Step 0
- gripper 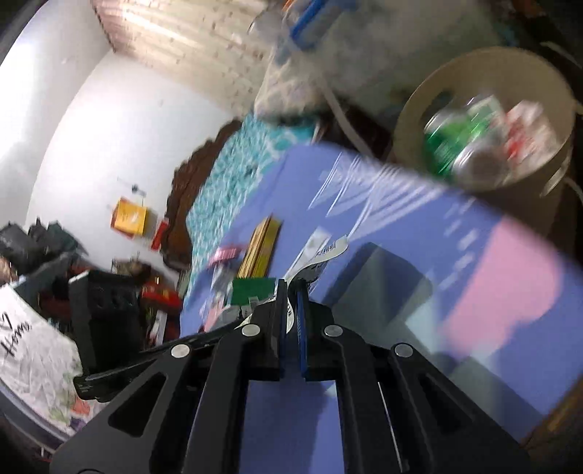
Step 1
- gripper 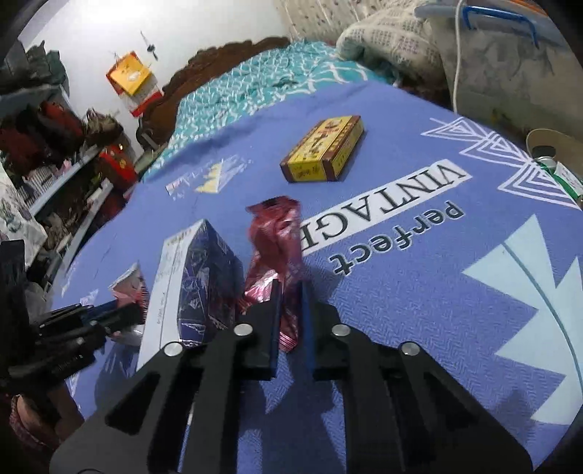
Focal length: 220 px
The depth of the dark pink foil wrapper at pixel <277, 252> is 117 millimeters.
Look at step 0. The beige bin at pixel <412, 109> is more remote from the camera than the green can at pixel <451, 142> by 45 millimeters.
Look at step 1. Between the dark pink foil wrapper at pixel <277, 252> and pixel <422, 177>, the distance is 139 millimeters.
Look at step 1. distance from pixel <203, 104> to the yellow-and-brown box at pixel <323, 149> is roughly 1768 millimeters
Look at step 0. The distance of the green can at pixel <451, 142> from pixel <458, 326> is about 203 millimeters.
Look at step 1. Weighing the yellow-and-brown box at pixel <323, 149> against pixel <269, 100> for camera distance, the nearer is the yellow-and-brown box at pixel <323, 149>.
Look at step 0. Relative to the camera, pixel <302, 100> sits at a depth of 522 millimeters.
